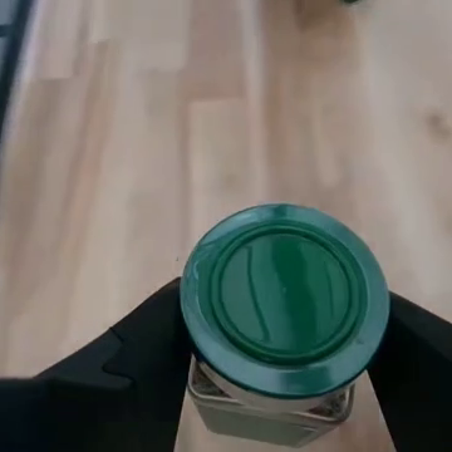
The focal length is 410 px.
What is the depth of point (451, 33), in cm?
31.4
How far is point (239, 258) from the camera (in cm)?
9.0
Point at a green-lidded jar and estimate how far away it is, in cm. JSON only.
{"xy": [284, 295], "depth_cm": 8.5}
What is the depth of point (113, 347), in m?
0.067
